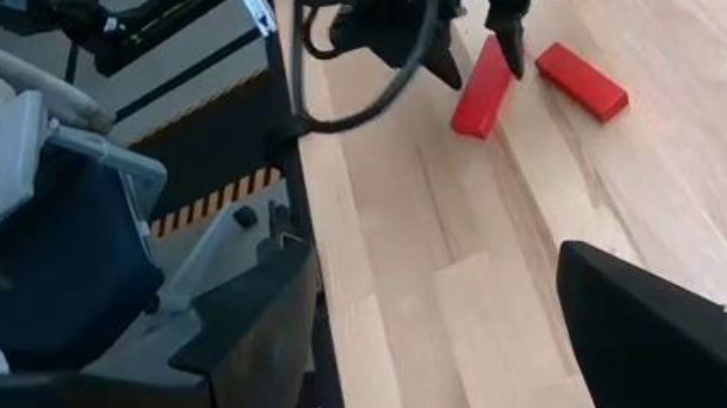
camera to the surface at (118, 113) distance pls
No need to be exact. around 94 in
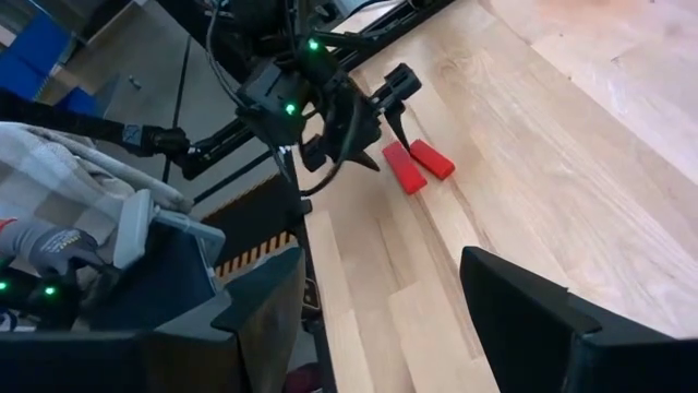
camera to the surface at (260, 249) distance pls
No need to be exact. around 72 in
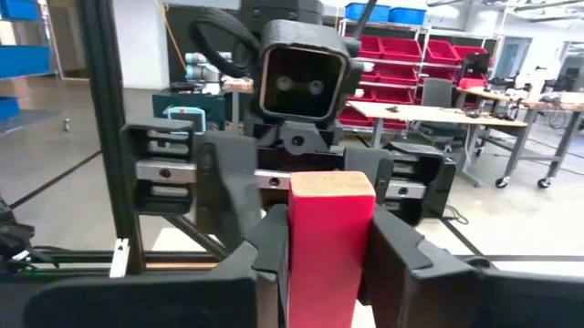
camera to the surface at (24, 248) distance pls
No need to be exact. around 23 in
